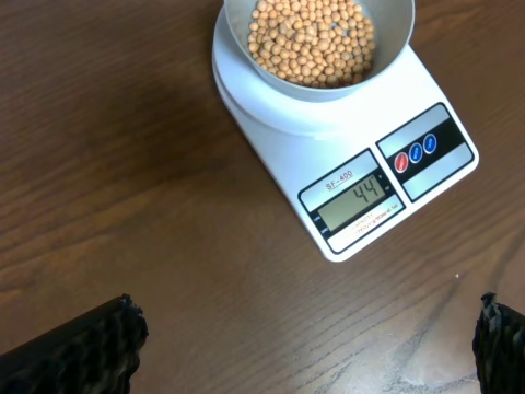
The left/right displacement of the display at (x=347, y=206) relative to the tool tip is 0.027 m right.
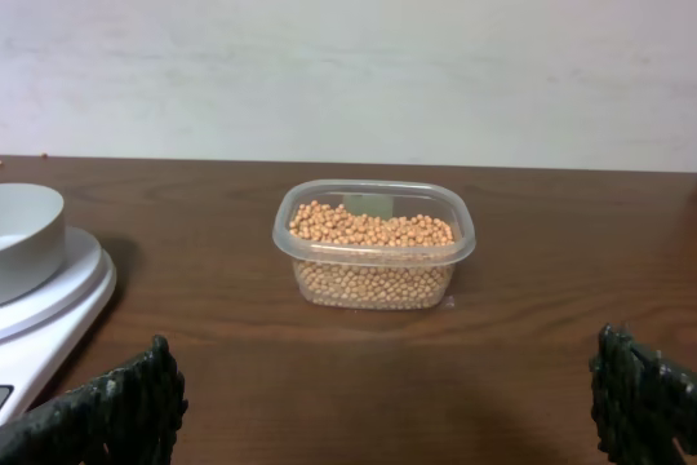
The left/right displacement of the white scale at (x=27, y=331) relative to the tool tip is 0.240 m left.
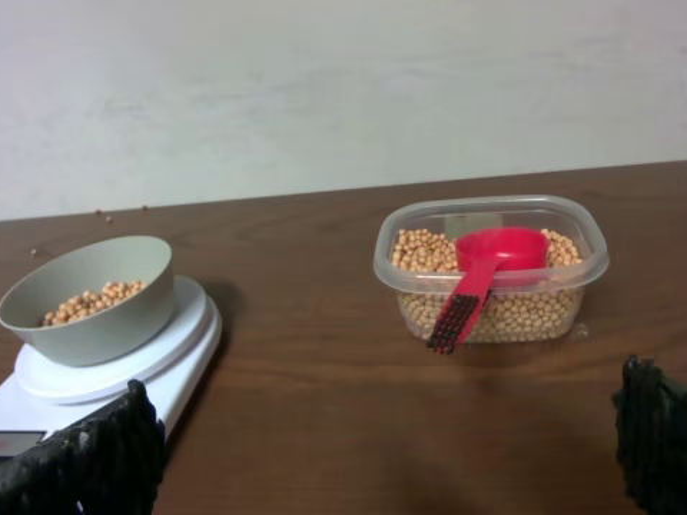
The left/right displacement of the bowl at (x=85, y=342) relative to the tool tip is 0.191 m left.
